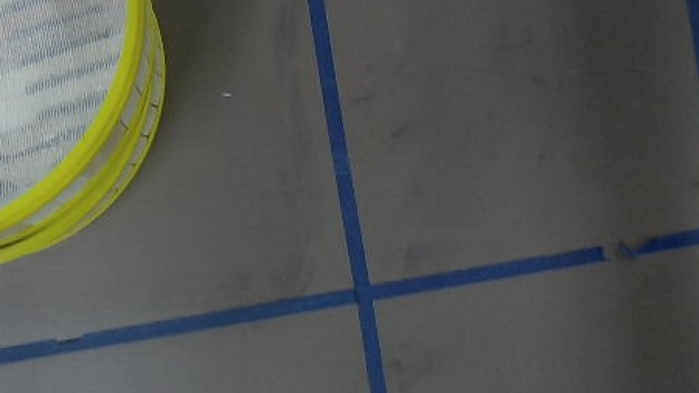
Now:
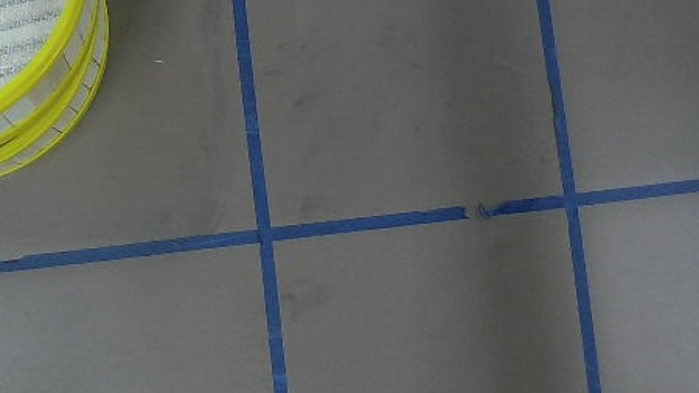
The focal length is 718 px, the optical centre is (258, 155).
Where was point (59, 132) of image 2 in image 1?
[116, 193]
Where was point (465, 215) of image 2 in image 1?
[603, 256]
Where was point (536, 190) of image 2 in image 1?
[689, 221]
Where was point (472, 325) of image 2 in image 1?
[616, 387]
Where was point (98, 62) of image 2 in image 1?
[156, 105]
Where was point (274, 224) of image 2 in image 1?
[373, 281]
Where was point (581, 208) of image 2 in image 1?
out of view
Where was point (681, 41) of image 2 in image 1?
out of view
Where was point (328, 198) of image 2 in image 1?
[437, 246]
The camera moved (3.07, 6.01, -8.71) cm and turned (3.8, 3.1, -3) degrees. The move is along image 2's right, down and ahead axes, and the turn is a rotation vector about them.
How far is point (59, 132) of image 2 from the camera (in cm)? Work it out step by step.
Same point in image 1: (116, 193)
Lens distortion: small
Corrected for the turn = (116, 193) rotated by (-3.8, -3.1, 3) degrees = (71, 233)
Shift in y = 233 − 132 = 101 px
Pixels from centre = 233 − 155 = 78 px
Depth = (focal length × move down − pixels from centre × move ahead) ÷ shift = (718 × 6.01 − 78 × (-8.71)) ÷ 101 = (4315.18 − (-679.38)) ÷ 101 = 4994.56 ÷ 101 = 49.5 cm
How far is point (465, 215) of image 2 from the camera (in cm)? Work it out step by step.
Same point in image 1: (603, 256)
Lens distortion: small
Corrected for the turn = (603, 256) rotated by (-3.8, -3.1, 3) degrees = (553, 319)
Shift in y = 319 − 215 = 104 px
Pixels from centre = 319 − 155 = 164 px
Depth = (focal length × move down − pixels from centre × move ahead) ÷ shift = (718 × 6.01 − 164 × (-8.71)) ÷ 104 = (4315.18 − (-1428.44)) ÷ 104 = 5743.62 ÷ 104 = 55.2 cm
